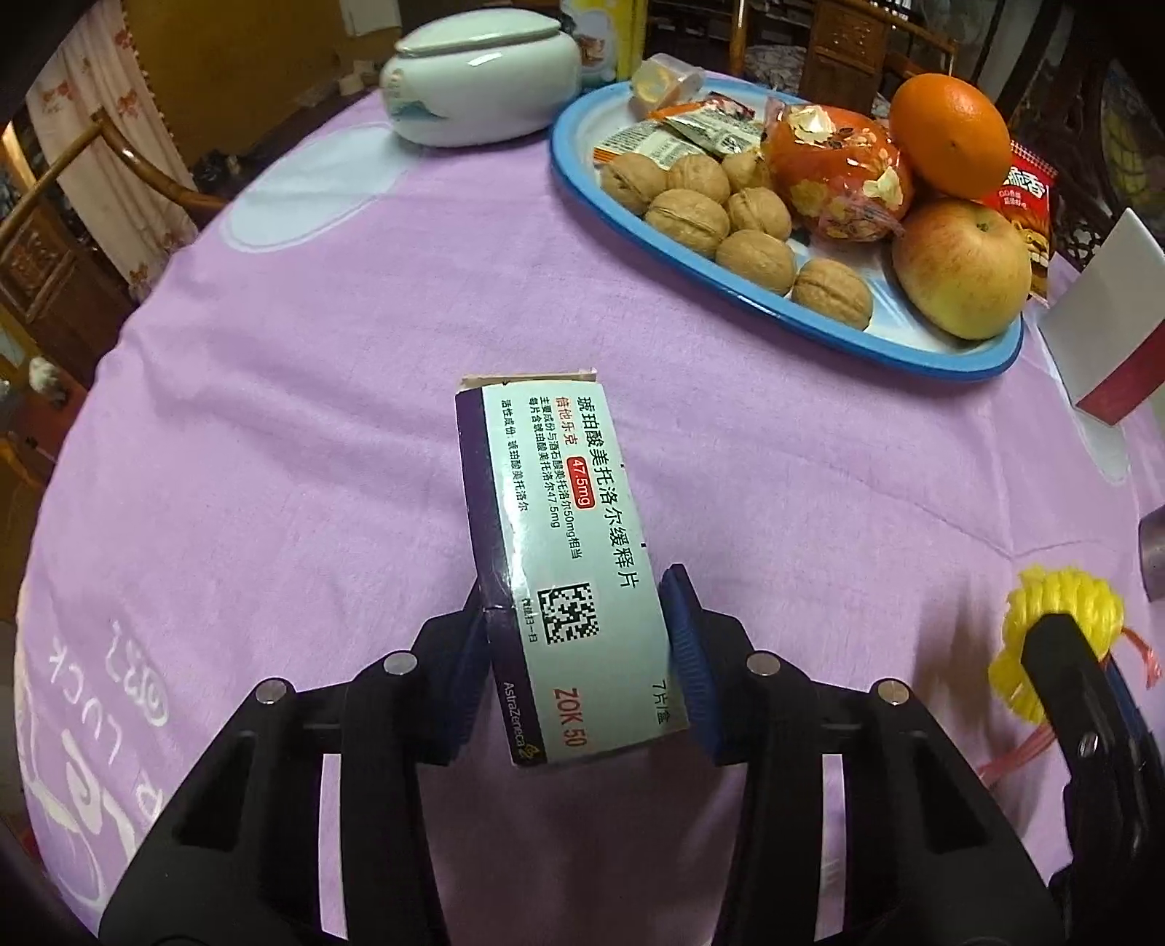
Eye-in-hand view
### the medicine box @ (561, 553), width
That'd be about 4.1 centimetres.

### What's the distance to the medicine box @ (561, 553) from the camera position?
10.5 centimetres or so.

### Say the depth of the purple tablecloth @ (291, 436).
Roughly 14.5 centimetres.

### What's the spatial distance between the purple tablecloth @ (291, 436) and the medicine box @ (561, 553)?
About 11.8 centimetres.

